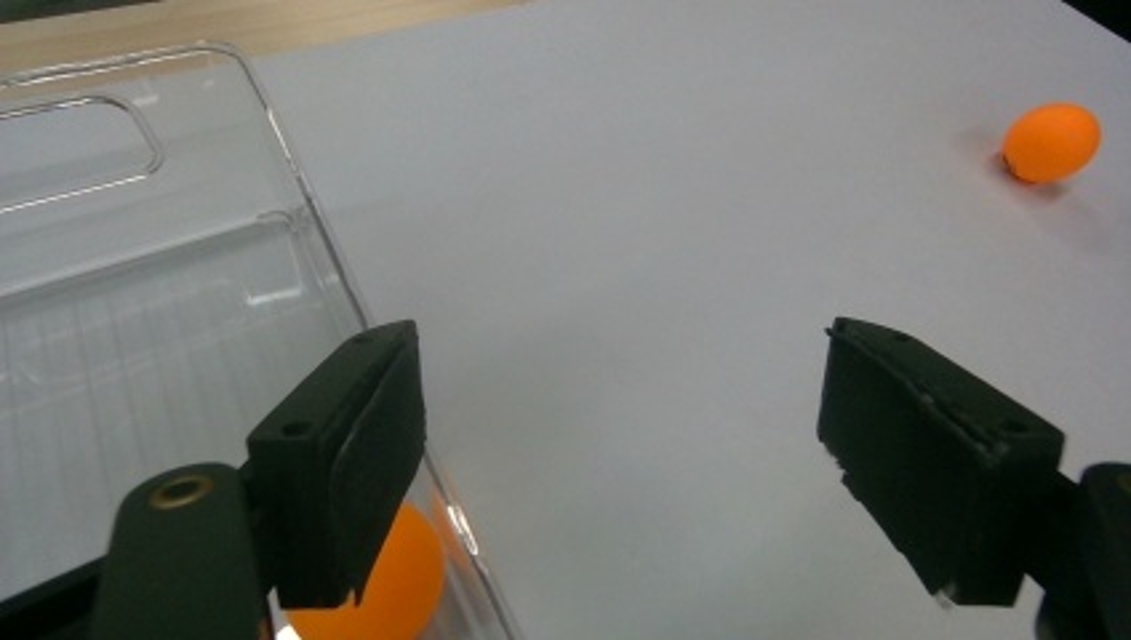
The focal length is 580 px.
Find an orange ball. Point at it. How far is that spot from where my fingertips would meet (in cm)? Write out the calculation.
Where the fingertips would meet: at (615, 358), depth ~ 11.4 cm
Orange ball: at (1049, 145), depth ~ 29.3 cm
Forward = object depth - fingertip depth = 29.3 - 11.4 = 17.9 cm
Right of the fingertips ~ 23.7 cm
Down from the fingertips ~ -9.7 cm
Distance = sqrt(forward**2 + right**2 + down**2) = sqrt(17.9**2 + 23.7**2 + (-9.7)**2) = 31.2 cm
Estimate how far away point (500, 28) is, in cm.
33.2
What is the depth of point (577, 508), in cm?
19.6
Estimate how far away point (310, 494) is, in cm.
6.5
